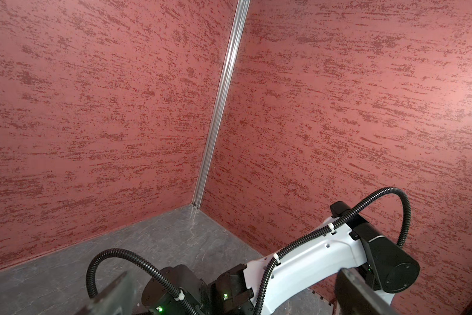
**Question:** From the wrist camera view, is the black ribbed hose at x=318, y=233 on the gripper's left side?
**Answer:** no

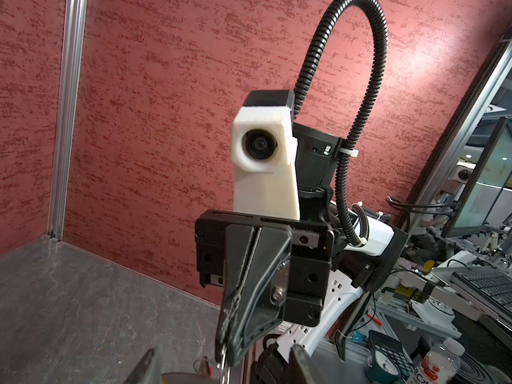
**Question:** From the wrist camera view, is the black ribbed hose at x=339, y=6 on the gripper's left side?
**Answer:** no

